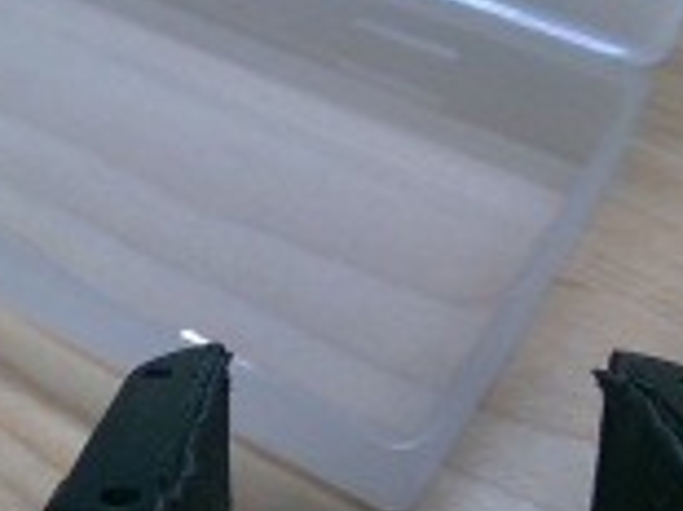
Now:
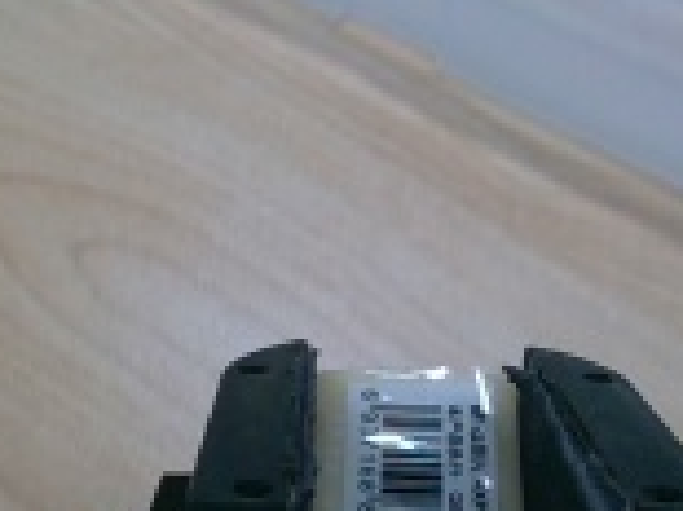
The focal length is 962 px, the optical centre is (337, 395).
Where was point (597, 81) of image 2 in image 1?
[322, 460]
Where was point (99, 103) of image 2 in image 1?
out of view
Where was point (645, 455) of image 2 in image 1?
on the gripper
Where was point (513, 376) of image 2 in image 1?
on the gripper
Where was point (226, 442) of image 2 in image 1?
on the gripper
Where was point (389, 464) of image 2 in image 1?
out of view
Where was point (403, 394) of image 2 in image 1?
out of view
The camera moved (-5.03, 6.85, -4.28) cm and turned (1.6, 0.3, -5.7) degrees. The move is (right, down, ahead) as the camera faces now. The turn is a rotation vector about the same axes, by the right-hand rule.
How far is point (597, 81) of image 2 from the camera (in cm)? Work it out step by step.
In image 1: (322, 460)
Lens distortion: small
With the camera's turn undone = (322, 460) rotated by (-1.6, -0.3, 5.7) degrees = (309, 485)
Shift in y = 485 - 81 = 404 px
Pixels from centre = 485 - 395 = 90 px
Depth = (focal length × move down - pixels from centre × move ahead) / shift = (962 × 6.85 - 90 × (-4.28)) / 404 = (6589.7 - (-385.2)) / 404 = 6974.9 / 404 = 17.3 cm
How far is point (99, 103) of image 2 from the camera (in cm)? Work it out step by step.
In image 1: out of view, so can't triangulate
Estimated depth ≈ 16.6 cm
